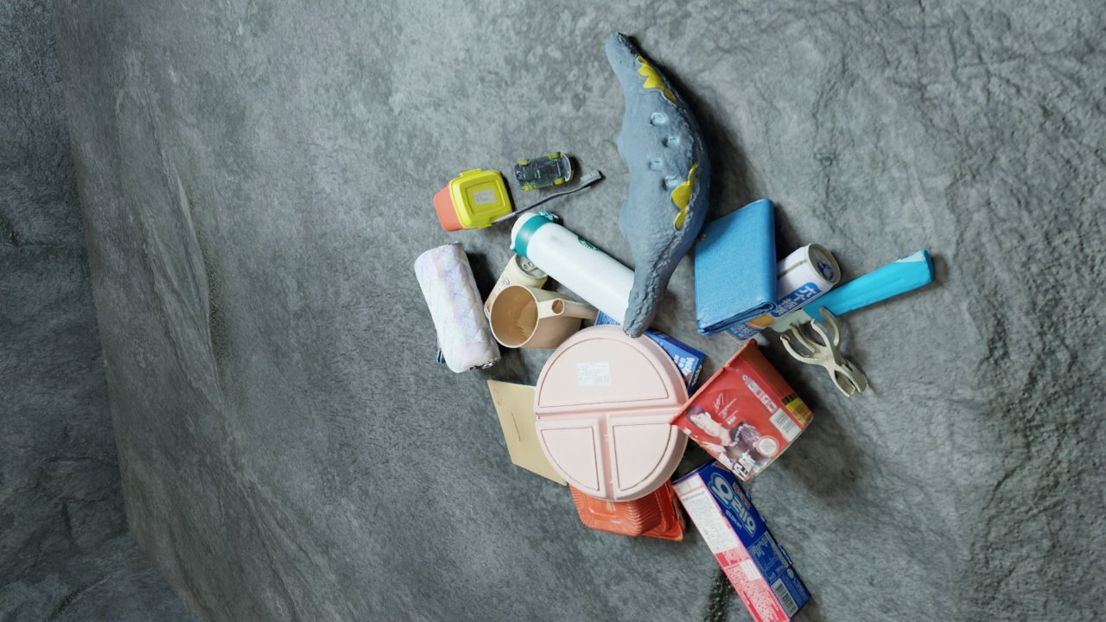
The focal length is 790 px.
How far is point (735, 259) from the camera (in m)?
0.842
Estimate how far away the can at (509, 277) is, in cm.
114.1
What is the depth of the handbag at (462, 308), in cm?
121.0
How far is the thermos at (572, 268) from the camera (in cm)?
103.8
